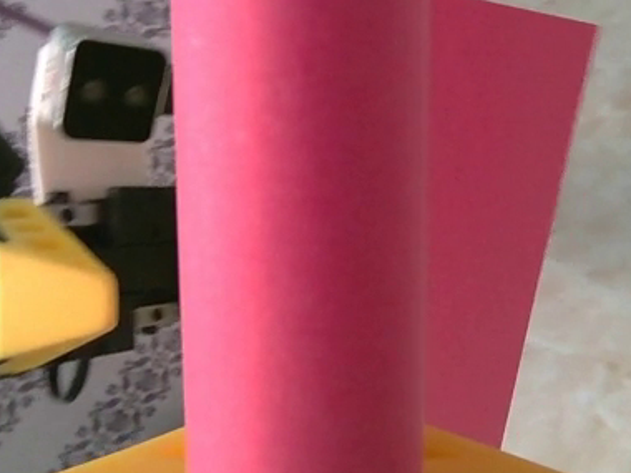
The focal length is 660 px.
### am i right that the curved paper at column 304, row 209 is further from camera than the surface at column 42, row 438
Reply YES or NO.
NO

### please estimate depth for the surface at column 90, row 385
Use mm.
786

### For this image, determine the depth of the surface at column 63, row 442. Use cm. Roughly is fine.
78

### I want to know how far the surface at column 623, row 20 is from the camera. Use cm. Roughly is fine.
62

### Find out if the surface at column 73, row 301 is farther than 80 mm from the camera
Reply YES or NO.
YES

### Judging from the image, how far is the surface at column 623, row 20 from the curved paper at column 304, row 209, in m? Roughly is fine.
0.68

